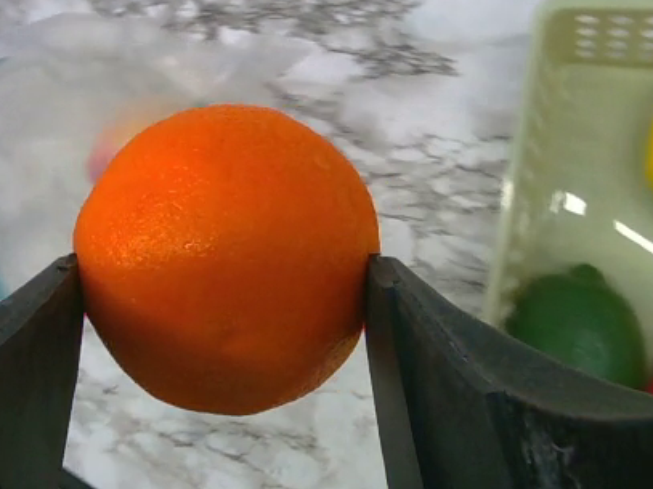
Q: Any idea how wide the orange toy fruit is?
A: That'd be about 0.064 m.
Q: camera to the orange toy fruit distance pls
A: That's 0.127 m.
